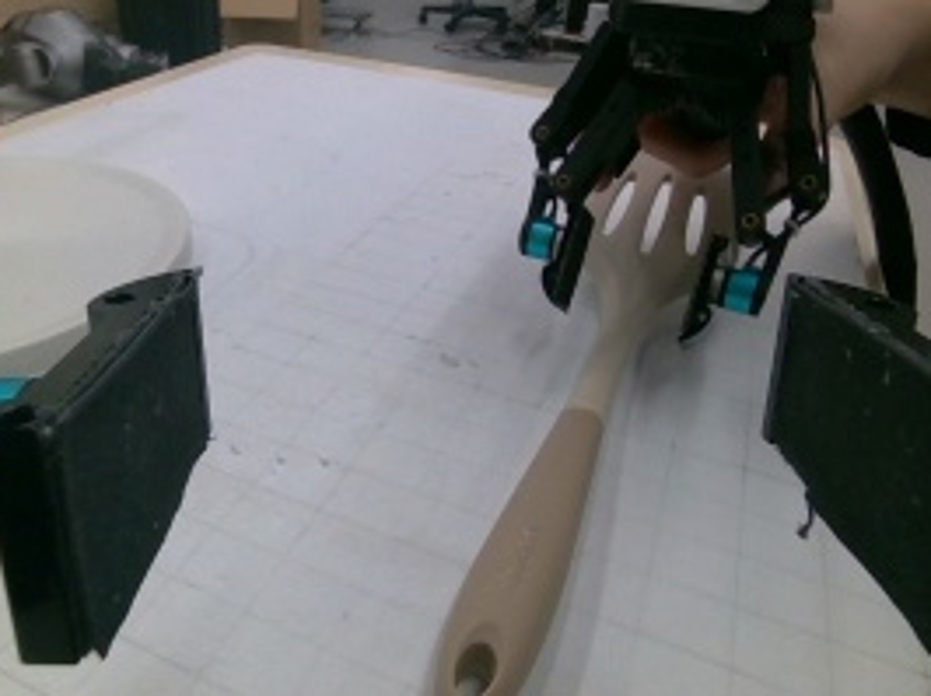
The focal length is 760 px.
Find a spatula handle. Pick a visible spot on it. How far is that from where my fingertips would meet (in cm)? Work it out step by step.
Where the fingertips would meet: at (478, 329), depth ≈ 11.4 cm
Spatula handle: at (509, 599), depth ≈ 18.6 cm
Ahead = object depth - fingertip depth = 18.6 - 11.4 = 7.2 cm
Right of the fingertips ≈ 1.4 cm
Down from the fingertips ≈ 7.1 cm
Distance = √(ahead² + right² + down²) = √(7.2² + 1.4² + 7.1²) = 10.2 cm
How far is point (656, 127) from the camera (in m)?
0.298
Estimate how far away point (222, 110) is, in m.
0.555
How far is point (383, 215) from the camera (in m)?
0.416
